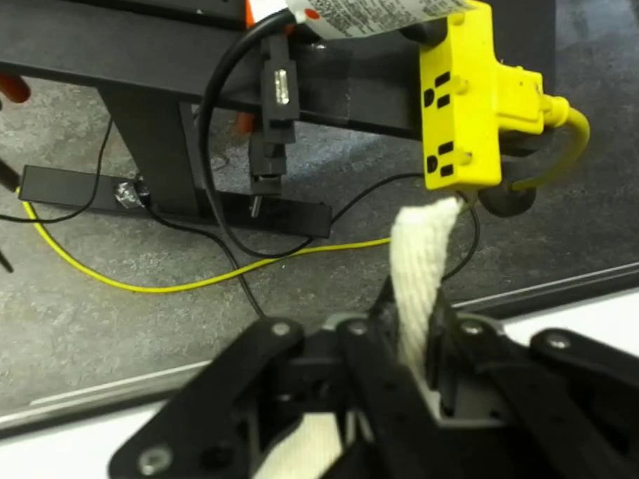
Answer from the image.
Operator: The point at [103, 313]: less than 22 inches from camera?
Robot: nope
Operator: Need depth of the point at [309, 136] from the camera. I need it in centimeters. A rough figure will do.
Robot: 122 centimeters
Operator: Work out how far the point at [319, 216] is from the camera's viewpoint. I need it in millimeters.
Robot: 1111 millimeters
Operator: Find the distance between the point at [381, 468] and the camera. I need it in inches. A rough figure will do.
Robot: 3 inches
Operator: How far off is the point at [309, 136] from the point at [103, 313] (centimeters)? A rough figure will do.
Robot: 61 centimeters
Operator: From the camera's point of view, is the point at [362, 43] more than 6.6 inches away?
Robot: yep
